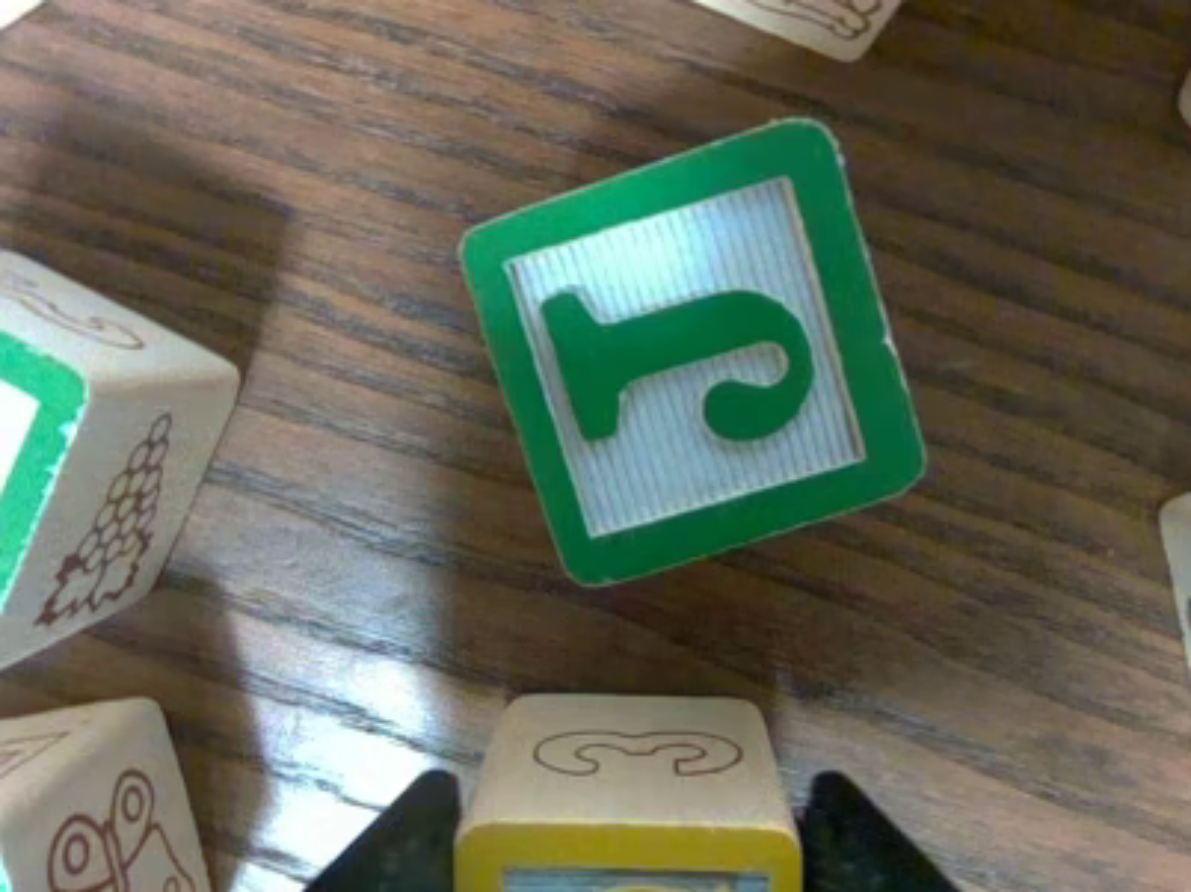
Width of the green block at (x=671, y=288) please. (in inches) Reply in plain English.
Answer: That'd be about 1.1 inches.
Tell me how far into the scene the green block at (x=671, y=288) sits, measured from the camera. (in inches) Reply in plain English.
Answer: It's roughly 2.8 inches from the lens.
